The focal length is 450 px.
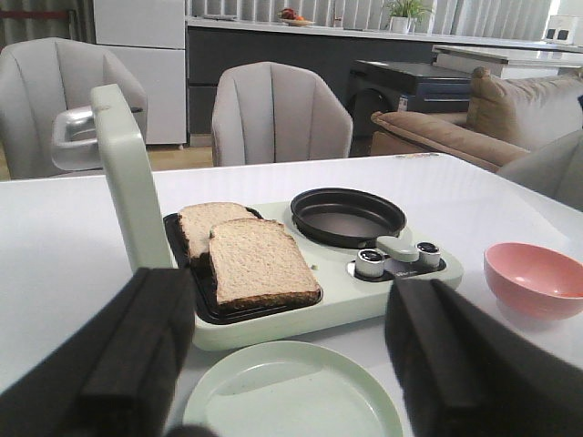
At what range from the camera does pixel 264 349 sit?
44.7 cm

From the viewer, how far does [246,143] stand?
1.466 meters

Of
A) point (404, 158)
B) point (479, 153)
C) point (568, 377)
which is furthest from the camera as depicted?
point (479, 153)

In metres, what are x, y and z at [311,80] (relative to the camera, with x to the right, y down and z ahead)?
(0.067, -0.398, 1.513)

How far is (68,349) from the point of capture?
0.078 metres

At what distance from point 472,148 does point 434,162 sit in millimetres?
557

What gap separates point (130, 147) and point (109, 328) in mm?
254

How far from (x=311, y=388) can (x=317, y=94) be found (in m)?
1.200

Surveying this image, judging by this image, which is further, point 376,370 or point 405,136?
point 405,136

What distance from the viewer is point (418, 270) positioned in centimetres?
53.8

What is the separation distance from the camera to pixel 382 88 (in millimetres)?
2334

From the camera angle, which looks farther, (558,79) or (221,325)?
(558,79)

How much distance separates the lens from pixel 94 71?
5.297ft

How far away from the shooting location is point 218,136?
1350 mm

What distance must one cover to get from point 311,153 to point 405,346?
1.449 meters

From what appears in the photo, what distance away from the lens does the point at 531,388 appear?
66mm

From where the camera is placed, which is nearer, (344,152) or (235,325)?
(235,325)

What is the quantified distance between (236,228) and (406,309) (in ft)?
1.458

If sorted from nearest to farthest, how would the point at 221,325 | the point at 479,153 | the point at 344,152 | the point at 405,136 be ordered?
the point at 221,325, the point at 344,152, the point at 479,153, the point at 405,136

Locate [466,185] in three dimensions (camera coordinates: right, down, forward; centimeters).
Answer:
(39.4, -2.9, 101.3)

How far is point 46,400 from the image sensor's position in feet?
0.217

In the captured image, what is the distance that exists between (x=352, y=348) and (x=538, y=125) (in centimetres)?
187.7

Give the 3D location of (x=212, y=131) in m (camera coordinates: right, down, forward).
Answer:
(-0.241, -0.202, 1.353)
